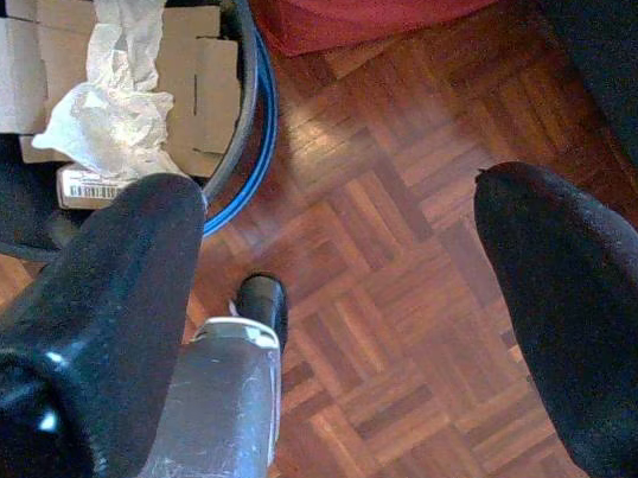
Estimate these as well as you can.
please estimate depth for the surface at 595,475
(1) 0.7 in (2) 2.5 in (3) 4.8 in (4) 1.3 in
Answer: (2) 2.5 in
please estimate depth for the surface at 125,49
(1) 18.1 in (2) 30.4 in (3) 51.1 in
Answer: (1) 18.1 in
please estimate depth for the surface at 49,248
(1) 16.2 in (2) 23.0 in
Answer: (1) 16.2 in
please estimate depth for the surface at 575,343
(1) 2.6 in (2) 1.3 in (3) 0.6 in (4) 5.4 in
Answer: (1) 2.6 in
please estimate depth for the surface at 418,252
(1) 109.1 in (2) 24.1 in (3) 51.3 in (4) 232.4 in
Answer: (2) 24.1 in
